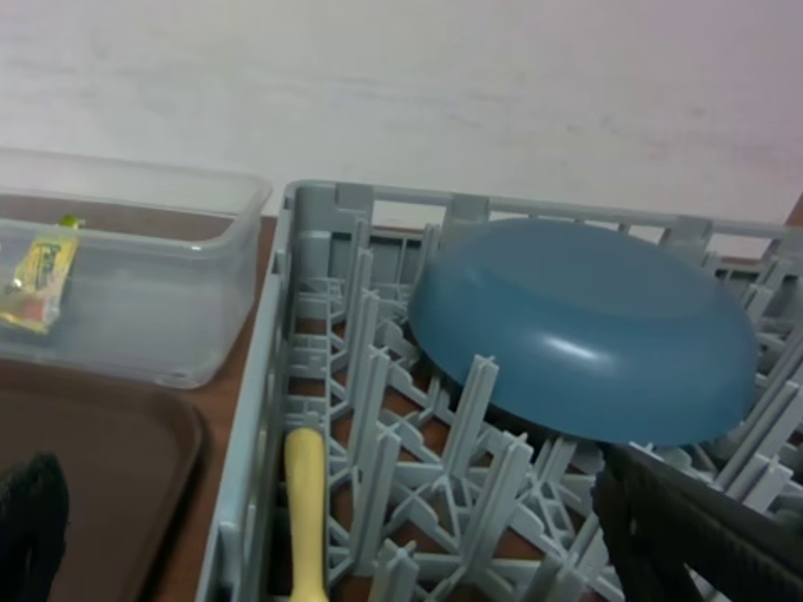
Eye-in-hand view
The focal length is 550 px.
### What's the range from the camera to the cream spoon seen at <305, 492>?
The camera is 26.8 centimeters from the cream spoon seen at <305, 492>.

